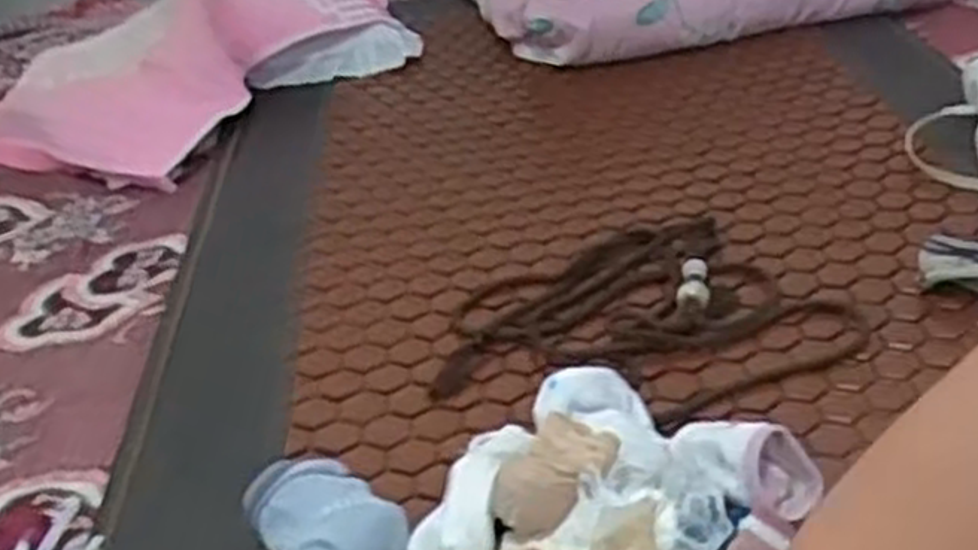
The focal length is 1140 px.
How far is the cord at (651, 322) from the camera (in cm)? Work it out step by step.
Opposite edges: (430, 396), (870, 328)
Actual span: about 33.2 cm
Span in the image = sqrt((870 - 430)^2 + (396 - 328)^2) = 445 px
Distance from the camera = focal length * actual span / span in the image = 1140 * 33.2 / 445 = 85.1 cm
